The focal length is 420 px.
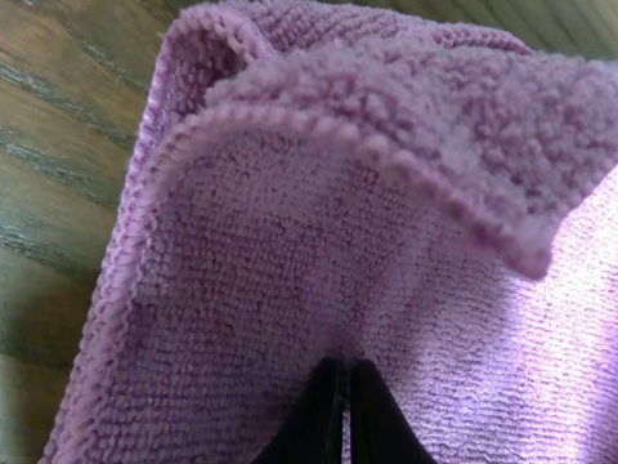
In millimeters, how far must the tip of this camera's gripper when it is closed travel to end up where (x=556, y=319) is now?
68

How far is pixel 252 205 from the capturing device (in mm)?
74

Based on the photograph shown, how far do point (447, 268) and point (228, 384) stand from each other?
55mm

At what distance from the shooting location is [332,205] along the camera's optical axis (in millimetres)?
82

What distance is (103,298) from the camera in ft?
0.221

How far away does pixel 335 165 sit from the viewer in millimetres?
80

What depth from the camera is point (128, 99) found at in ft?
0.230

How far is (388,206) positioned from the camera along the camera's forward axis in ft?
0.288

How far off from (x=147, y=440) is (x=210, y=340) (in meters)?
0.019

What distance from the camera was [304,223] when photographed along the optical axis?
0.080 meters

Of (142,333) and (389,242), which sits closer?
(142,333)

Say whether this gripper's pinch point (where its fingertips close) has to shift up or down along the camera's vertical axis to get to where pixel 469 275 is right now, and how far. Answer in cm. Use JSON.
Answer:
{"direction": "up", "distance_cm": 2.3}

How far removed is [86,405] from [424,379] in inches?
2.72

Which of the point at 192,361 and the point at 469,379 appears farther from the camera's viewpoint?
the point at 469,379

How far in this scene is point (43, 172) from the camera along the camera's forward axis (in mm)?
67

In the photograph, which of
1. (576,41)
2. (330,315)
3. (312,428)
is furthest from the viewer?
(576,41)

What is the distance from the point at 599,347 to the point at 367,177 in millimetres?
101

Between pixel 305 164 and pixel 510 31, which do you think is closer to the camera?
pixel 305 164

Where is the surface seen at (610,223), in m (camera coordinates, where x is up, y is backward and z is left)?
(0.003, -0.116, -0.089)

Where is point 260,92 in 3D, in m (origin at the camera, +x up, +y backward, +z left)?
(0.018, -0.056, 0.006)

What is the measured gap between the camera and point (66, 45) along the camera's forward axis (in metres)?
0.066

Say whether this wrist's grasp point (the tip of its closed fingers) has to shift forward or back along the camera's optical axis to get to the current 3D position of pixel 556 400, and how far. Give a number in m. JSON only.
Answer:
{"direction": "forward", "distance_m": 0.023}

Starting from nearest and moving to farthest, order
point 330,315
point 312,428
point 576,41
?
1. point 312,428
2. point 330,315
3. point 576,41

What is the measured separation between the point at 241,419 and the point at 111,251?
0.132 feet

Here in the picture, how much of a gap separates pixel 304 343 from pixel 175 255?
32 mm

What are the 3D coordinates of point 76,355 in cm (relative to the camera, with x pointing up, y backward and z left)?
(-2.1, -7.4, 3.9)

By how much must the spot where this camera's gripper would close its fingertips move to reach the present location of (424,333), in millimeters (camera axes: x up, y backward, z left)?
(10, -2, -20)
